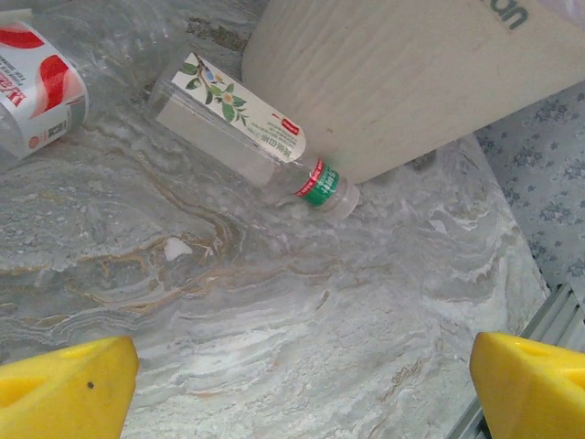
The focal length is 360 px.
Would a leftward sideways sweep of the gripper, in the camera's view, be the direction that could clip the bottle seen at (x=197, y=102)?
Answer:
yes
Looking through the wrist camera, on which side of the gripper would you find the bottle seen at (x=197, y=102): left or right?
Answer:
left
